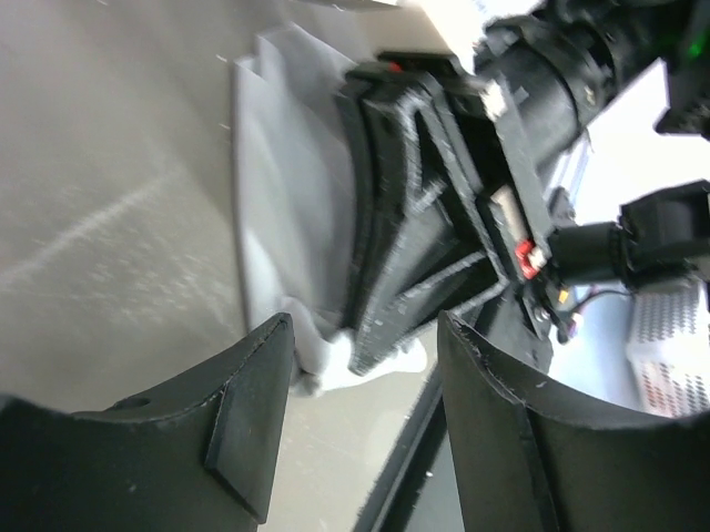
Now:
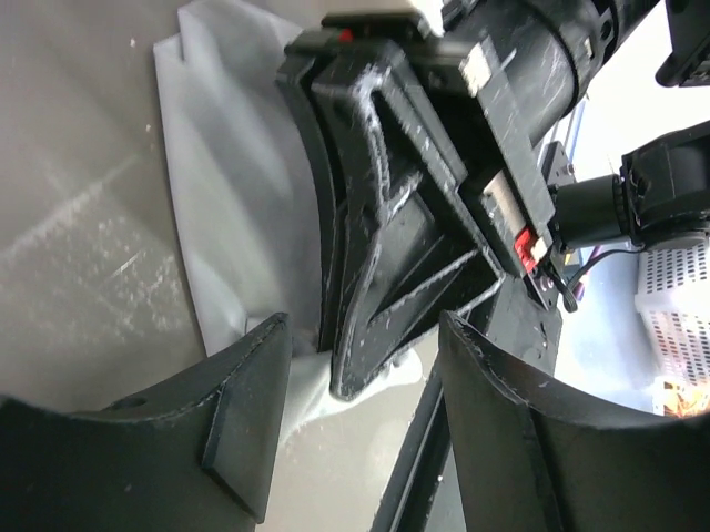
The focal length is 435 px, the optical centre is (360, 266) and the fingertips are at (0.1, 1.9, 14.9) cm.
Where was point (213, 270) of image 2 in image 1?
[263, 250]
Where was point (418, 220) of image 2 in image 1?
[437, 222]
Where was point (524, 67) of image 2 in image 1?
[535, 105]
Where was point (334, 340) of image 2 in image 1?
[356, 319]
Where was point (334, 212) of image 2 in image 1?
[368, 207]
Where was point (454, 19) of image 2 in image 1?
[483, 63]
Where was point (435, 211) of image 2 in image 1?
[452, 214]
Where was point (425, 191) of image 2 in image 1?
[445, 197]
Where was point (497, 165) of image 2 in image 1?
[506, 182]
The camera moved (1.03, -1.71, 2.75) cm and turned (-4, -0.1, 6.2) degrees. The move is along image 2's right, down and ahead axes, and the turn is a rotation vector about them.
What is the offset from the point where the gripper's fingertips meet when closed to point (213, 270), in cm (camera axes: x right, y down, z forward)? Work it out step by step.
Match in image 1: (263, 250)
Lens distortion: small
Corrected for the turn = (263, 250) rotated by (4, 0.1, -6.2) degrees = (261, 230)
Disparity in x = 261 − 213 = 48 px
Pixels from centre = 261 − 360 = -99 px
Depth = (focal length × move right − pixels from centre × move ahead) ÷ disparity = (435 × 1.03 − (-99) × 2.75) ÷ 48 = (448.05 − (-272.25)) ÷ 48 = 720.3 ÷ 48 = 15.0 cm
Right of the camera = (x − centre x) × depth ÷ focal length = (213 − 360) × 15.0 ÷ 435 = -5.1 cm
Down from the camera = (y − centre y) × depth ÷ focal length = (270 − 266) × 15.0 ÷ 435 = 0.1 cm
From the fingertips = (right, down, depth) − fingertips = (-5.1, 0.1, 15.0) − (0.1, 1.9, 14.9) = (-5.2, -1.8, 0.1) cm
Between the fingers? no
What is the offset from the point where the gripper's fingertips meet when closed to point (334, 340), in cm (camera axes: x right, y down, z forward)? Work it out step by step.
Match in image 1: (356, 319)
Lens distortion: small
Corrected for the turn = (356, 319) rotated by (4, 0.1, -6.2) degrees = (361, 289)
Disparity in y = 289 − 340 = -51 px
Pixels from centre = 289 − 266 = 23 px
Depth = (focal length × move down − pixels from centre × move ahead) ÷ disparity = (435 × (-1.71) − 23 × 2.75) ÷ (-51) = (-743.85 − 63.25) ÷ (-51) = -807.1 ÷ (-51) = 15.8 cm
Right of the camera = (x − centre x) × depth ÷ focal length = (334 − 360) × 15.8 ÷ 435 = -0.9 cm
Down from the camera = (y − centre y) × depth ÷ focal length = (340 − 266) × 15.8 ÷ 435 = 2.7 cm
From the fingertips = (right, down, depth) − fingertips = (-0.9, 2.7, 15.8) − (0.1, 1.9, 14.9) = (-1.0, 0.8, 0.9) cm
Between the fingers? maybe
